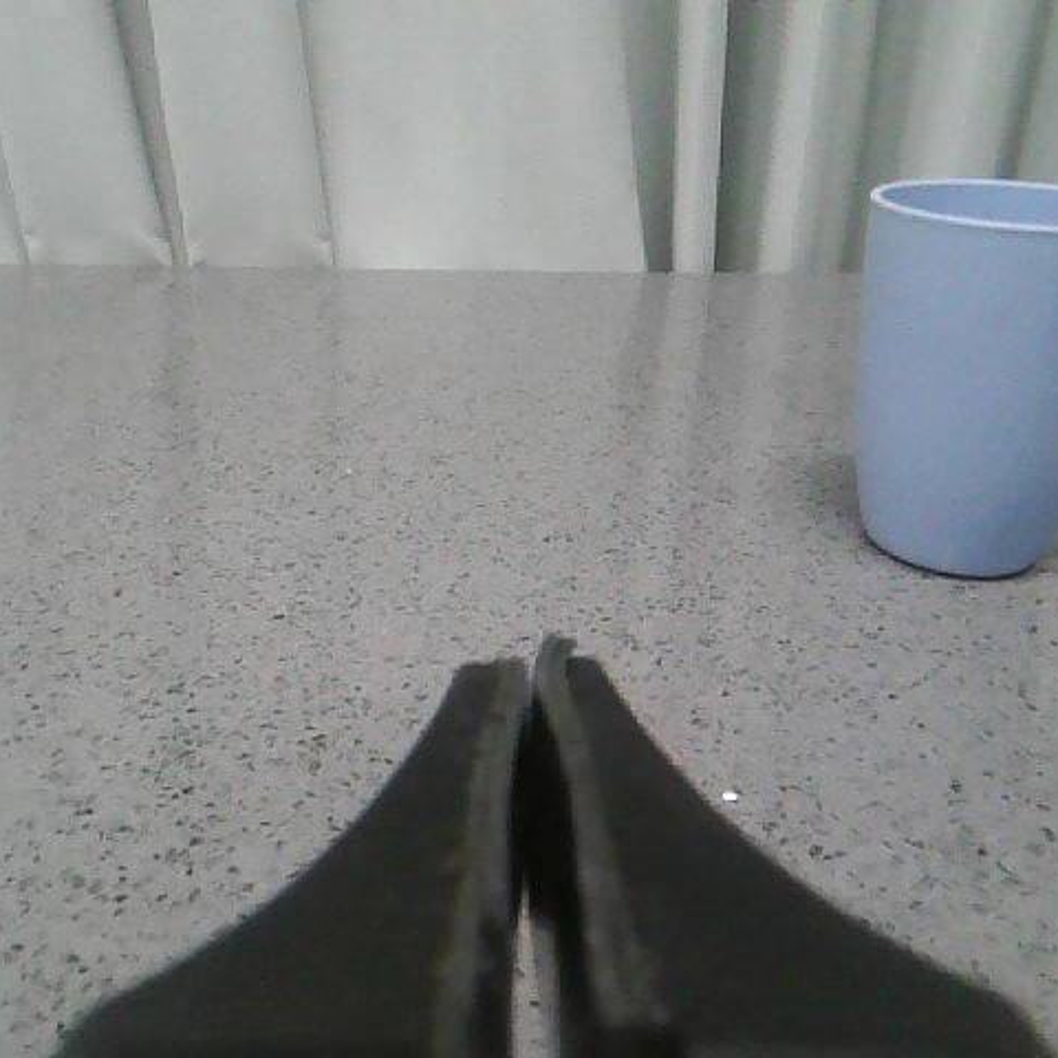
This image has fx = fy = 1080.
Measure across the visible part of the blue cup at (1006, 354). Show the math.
Real span ≈ 12.1 cm
Opposite edges: (984, 577), (1024, 181)
Apparent span = √((1024 − 984)² + (577 − 181)²) = 398 px
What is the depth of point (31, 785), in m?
0.232
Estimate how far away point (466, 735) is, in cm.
10.0
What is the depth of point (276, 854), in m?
0.215
